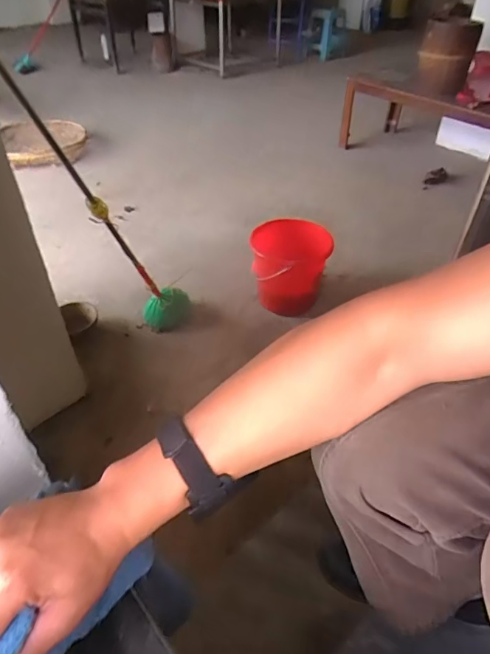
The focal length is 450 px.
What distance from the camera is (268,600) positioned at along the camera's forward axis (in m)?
0.855

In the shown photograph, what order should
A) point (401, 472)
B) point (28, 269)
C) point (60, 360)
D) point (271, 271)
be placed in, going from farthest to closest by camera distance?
1. point (271, 271)
2. point (60, 360)
3. point (28, 269)
4. point (401, 472)

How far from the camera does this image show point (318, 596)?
857mm

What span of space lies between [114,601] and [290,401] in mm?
237

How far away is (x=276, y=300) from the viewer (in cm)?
169.5

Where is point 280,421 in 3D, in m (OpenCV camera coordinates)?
(0.025, 0.069, 0.326)

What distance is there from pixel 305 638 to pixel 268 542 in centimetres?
17.1

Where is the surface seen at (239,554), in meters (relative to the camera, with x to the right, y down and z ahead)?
(-0.011, 0.448, 0.887)

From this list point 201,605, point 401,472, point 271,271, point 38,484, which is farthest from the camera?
point 271,271

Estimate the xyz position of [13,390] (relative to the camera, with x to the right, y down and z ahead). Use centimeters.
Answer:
(-64.5, 17.8, 125.6)

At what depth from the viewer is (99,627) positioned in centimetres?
36.9

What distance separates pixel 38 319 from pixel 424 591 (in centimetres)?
108.0

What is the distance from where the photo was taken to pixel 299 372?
31.8 centimetres

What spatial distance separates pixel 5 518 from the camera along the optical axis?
31.8cm

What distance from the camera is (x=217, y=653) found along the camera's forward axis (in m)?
0.802

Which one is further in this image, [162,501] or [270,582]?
[270,582]

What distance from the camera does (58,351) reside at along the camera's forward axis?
1.286 metres

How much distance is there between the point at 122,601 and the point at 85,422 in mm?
1059

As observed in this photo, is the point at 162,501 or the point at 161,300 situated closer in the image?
the point at 162,501

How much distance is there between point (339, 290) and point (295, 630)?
3.813 feet

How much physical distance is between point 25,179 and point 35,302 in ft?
4.545

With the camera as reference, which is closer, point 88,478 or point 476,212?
point 476,212

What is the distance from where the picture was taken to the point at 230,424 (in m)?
0.333
